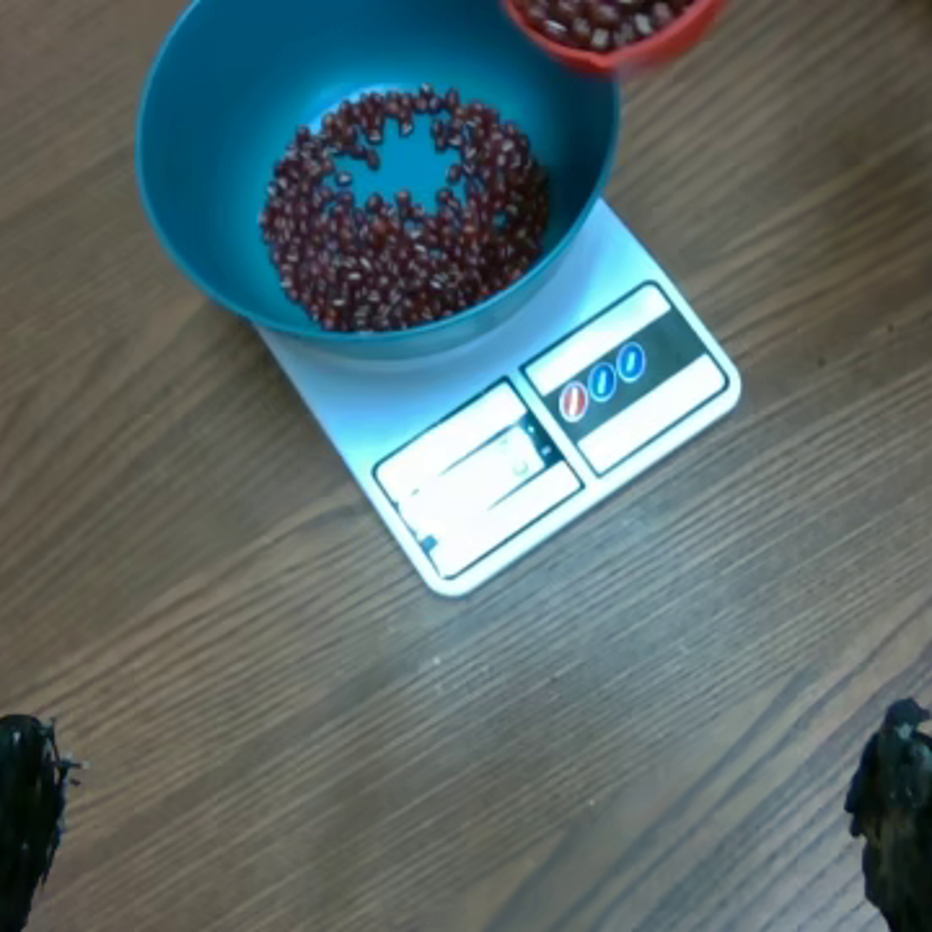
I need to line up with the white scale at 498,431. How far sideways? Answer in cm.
right by 1.2
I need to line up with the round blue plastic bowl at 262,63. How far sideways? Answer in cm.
left by 8.3
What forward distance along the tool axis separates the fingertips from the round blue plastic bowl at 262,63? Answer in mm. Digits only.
300
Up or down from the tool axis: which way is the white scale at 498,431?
down
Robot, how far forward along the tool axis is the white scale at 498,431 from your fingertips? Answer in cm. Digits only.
24.4
